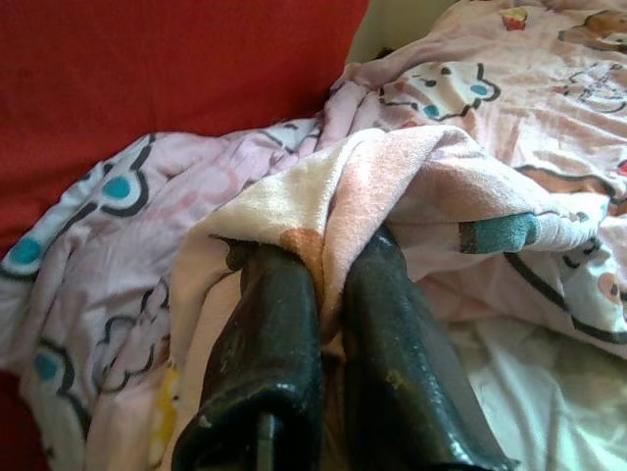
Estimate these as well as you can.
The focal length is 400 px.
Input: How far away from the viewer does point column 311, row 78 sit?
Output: approximately 0.591m
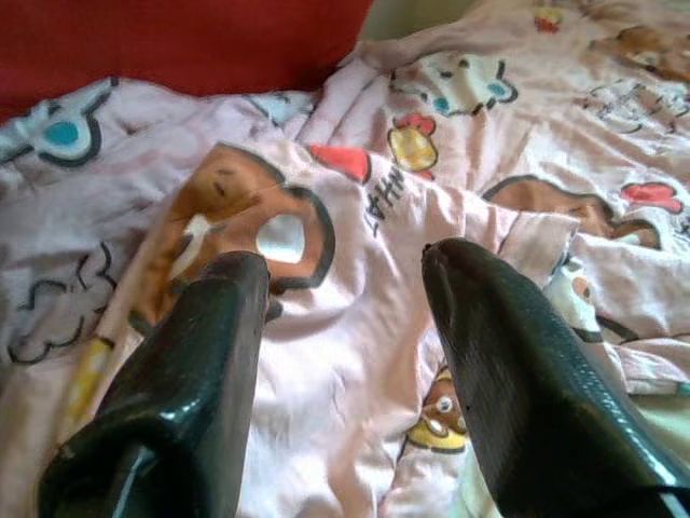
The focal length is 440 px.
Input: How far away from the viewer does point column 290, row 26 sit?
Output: approximately 0.507m
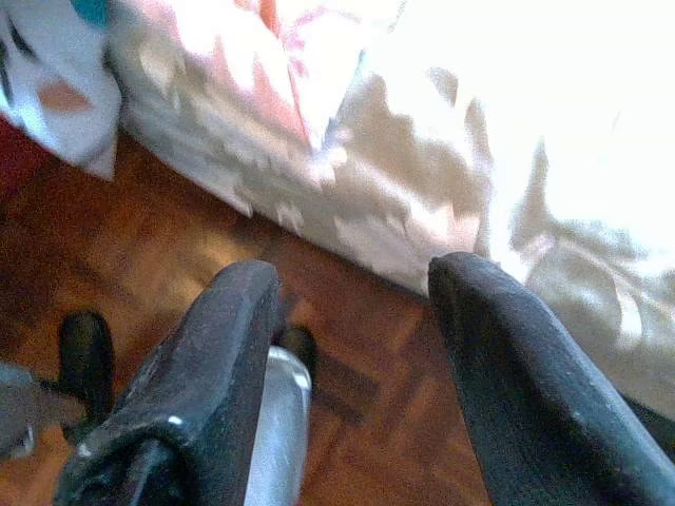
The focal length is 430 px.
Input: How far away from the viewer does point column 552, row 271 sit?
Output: approximately 0.271m
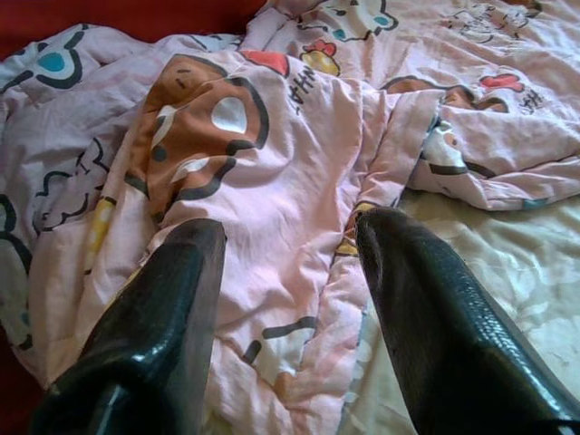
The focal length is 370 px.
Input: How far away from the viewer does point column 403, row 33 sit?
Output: approximately 0.629m
